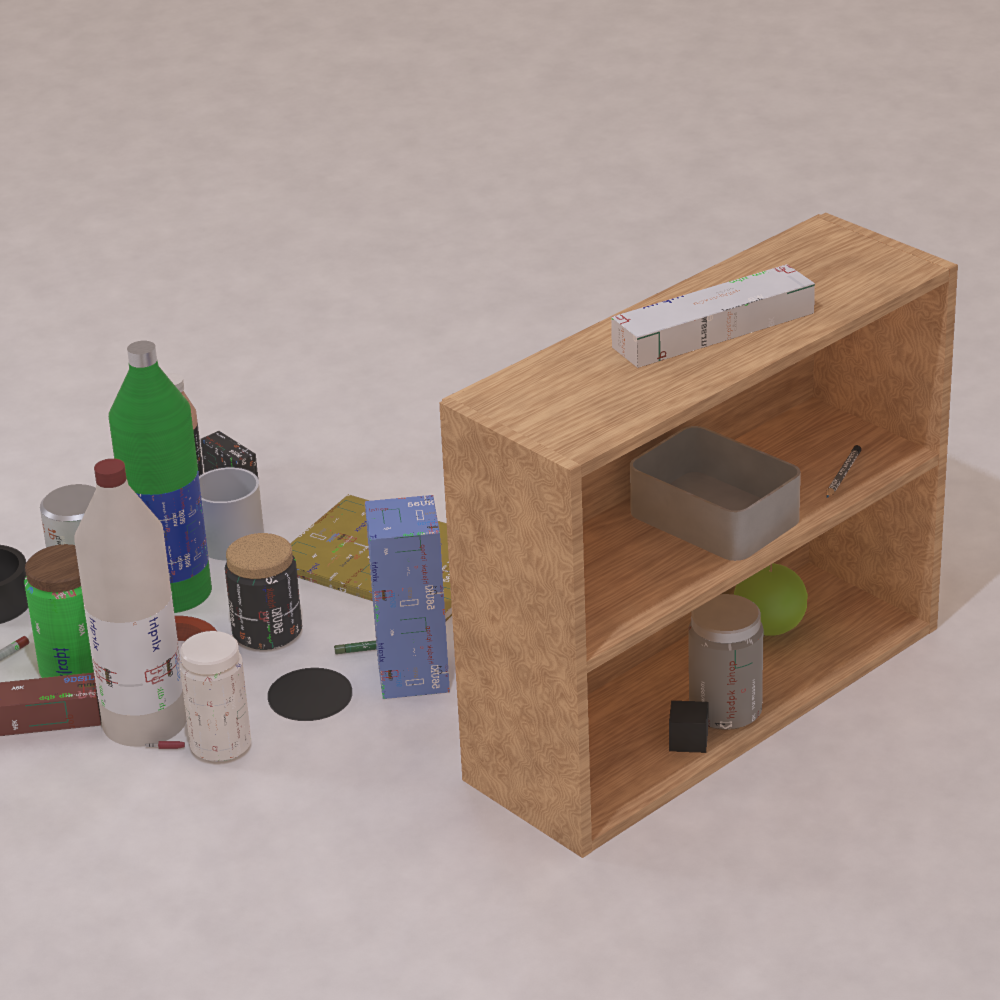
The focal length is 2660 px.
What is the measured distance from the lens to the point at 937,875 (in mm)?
2510

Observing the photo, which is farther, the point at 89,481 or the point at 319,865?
the point at 89,481

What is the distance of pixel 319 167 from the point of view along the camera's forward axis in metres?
3.898

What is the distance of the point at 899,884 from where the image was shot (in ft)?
8.207

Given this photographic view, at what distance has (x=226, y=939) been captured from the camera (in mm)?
2475

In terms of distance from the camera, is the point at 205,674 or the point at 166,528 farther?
the point at 166,528

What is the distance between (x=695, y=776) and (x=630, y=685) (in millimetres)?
163

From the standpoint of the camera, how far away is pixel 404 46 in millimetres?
4272

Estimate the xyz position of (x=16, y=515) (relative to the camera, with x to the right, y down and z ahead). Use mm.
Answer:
(-567, 18, 3119)

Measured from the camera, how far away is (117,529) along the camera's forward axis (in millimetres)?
2605

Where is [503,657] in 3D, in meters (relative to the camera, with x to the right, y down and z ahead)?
(0.003, 0.149, 2.517)

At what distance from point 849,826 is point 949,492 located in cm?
62.5

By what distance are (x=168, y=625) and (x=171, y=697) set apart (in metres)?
0.084

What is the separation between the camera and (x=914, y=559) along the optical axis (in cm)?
281.3

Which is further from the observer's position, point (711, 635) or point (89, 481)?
point (89, 481)

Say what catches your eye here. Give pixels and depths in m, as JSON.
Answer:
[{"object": "jar", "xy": [727, 660], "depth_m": 2.639}, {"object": "coaster", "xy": [309, 694], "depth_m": 2.788}]

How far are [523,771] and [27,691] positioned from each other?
0.548m

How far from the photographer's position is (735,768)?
8.727ft
